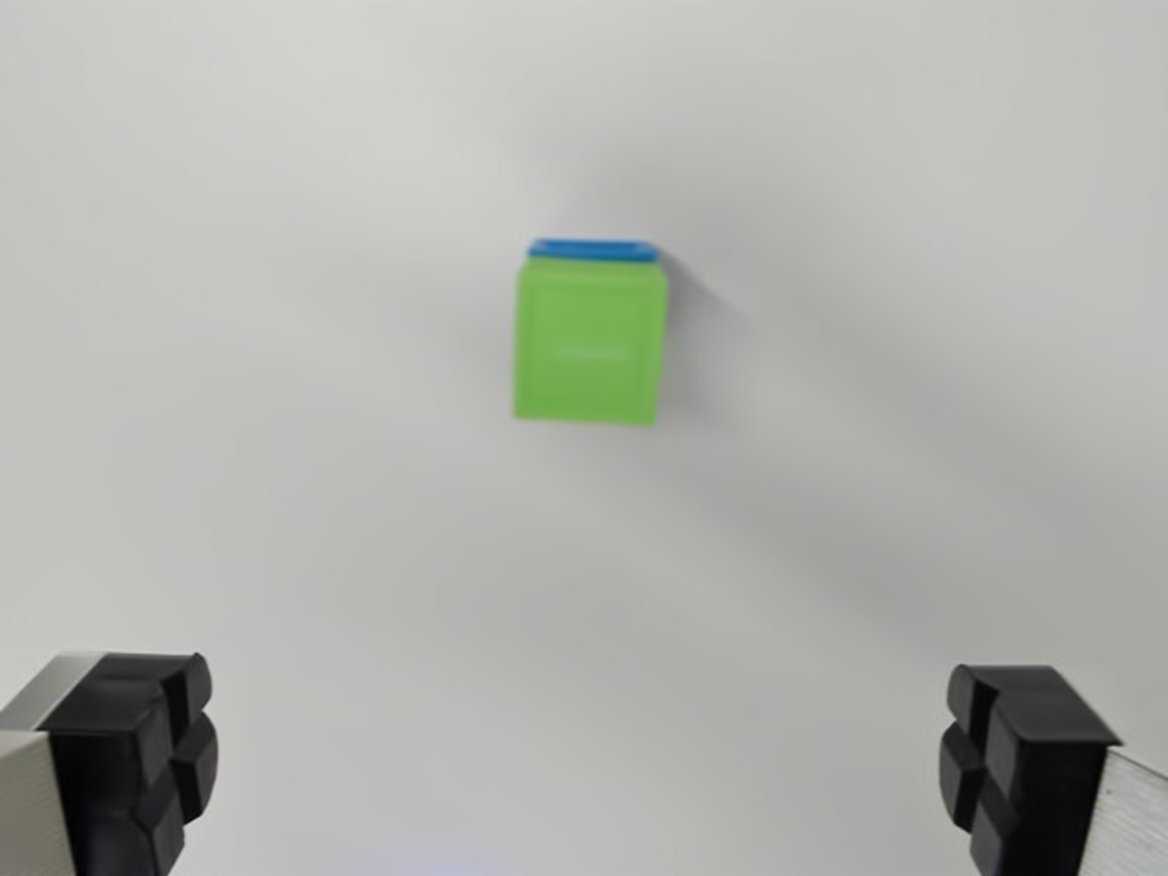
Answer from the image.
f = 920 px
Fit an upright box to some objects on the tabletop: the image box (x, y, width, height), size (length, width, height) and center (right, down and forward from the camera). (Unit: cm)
1. green and blue box: [515, 241, 153, 184]; [6.0, 5.2, 10.7]; [0.4, -5.0, 38.4] cm

